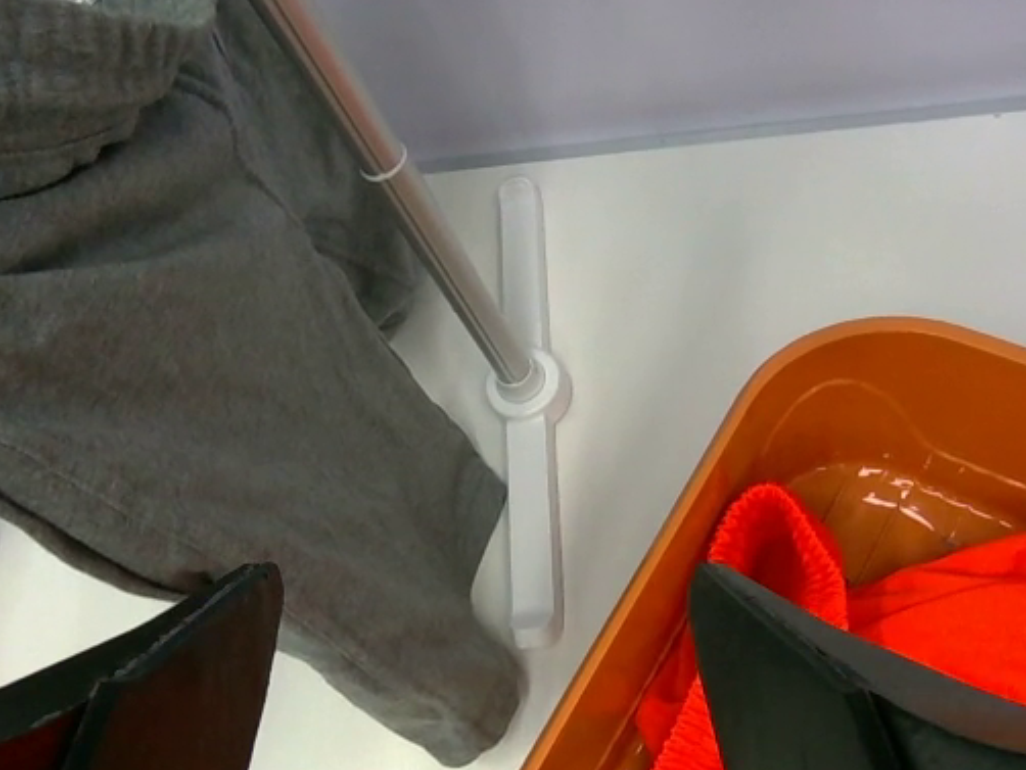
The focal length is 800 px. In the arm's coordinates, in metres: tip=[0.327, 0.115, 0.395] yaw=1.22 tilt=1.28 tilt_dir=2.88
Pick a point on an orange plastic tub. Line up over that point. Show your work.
Orange plastic tub: at (935, 440)
Spot straight below the gripper: (657, 728)
Gap right in the picture: about 0.163 m
Gap up in the picture: about 0.144 m
Picture right, in the arm's axes = (cos(yaw), sin(yaw)) = (cos(1.22), sin(1.22)) = (0.344, 0.939)
Picture up, in the arm's axes = (-sin(yaw), cos(yaw)) = (-0.939, 0.344)
Move = gap right * picture right + gap up * picture up = 0.163 * (0.344, 0.939) + 0.144 * (-0.939, 0.344) = (-0.079, 0.203) m
New position = tip + move = (0.327, 0.115) + (-0.079, 0.203) = (0.248, 0.318) m
Length of the move = sqrt((-0.079)^2 + 0.203^2) = 0.218 m
Lined up before the move (within 0.02 m)? 0.218 >= 0.02, so no
